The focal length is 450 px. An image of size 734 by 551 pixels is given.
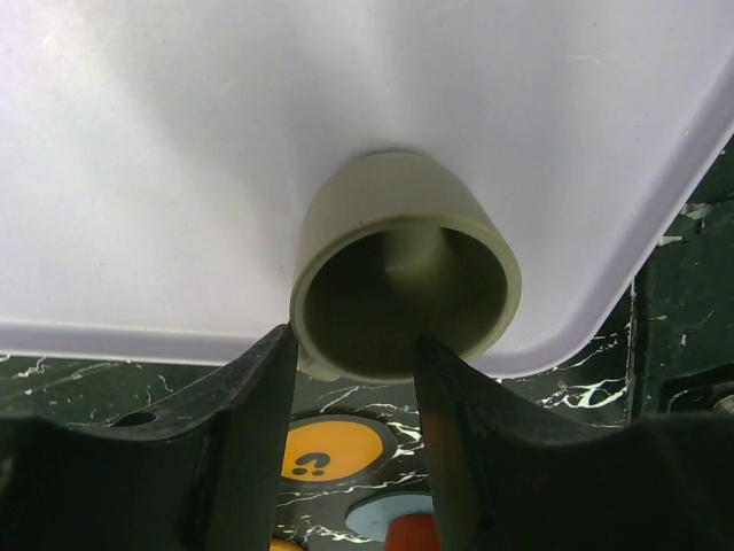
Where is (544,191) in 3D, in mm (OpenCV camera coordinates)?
(70, -33, 168)

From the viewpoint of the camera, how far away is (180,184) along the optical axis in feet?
0.512

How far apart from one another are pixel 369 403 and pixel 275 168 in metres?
0.148

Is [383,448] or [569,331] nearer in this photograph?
[569,331]

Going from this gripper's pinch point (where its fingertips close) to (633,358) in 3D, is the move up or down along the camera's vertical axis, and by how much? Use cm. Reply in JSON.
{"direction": "down", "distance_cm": 2.5}

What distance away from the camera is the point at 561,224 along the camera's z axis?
0.179 meters

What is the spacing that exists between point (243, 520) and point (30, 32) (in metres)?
0.139

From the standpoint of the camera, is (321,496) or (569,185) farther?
(321,496)

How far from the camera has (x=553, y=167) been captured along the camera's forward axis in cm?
16.2

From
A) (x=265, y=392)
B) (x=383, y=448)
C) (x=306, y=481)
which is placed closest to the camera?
(x=265, y=392)

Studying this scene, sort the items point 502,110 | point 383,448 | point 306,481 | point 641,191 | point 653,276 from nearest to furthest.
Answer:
point 502,110 → point 641,191 → point 653,276 → point 383,448 → point 306,481

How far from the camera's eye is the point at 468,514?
0.073 m

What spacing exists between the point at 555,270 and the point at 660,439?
0.569ft

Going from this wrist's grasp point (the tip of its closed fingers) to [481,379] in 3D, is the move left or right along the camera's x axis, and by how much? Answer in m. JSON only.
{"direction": "right", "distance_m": 0.028}

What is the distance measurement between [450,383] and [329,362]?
53 millimetres

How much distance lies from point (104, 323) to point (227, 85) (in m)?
0.120

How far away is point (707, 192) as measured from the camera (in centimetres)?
18.0

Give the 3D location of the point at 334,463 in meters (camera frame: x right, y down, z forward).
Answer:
(-0.015, 0.118, 0.286)

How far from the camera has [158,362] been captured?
197 millimetres

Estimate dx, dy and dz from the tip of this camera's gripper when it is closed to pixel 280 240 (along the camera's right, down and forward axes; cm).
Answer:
(-2.8, -3.4, 2.5)

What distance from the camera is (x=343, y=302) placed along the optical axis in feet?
0.514

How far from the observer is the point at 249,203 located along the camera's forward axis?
0.163m

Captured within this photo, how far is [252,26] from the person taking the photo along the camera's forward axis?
0.417ft

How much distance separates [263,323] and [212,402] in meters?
0.120

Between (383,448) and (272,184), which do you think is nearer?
(272,184)

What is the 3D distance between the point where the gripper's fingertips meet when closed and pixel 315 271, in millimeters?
37

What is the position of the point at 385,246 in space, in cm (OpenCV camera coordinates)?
(1.0, -1.2, 16.8)
